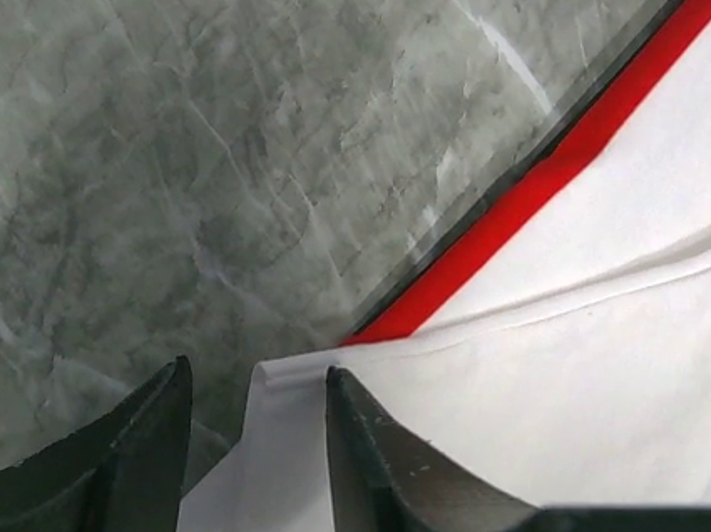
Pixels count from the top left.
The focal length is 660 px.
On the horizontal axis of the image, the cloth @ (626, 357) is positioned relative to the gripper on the right.
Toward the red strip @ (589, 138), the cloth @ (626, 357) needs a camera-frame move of 1.7 cm to the left, 5.6 cm up and 1.4 cm back.
